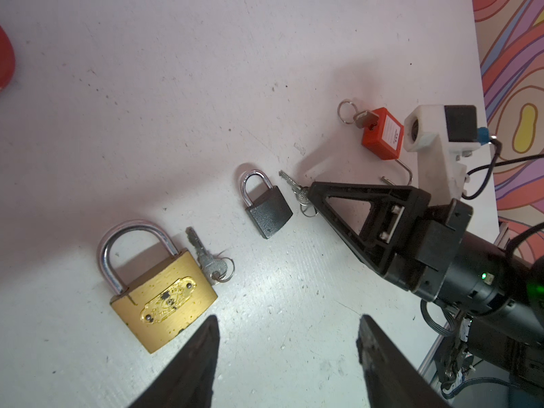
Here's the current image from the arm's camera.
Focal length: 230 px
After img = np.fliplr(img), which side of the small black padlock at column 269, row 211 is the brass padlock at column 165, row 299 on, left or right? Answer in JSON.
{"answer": "right"}

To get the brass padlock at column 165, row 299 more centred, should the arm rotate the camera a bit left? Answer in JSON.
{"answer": "yes"}

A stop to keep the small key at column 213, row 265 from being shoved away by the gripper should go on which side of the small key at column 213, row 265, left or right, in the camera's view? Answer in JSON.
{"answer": "left"}

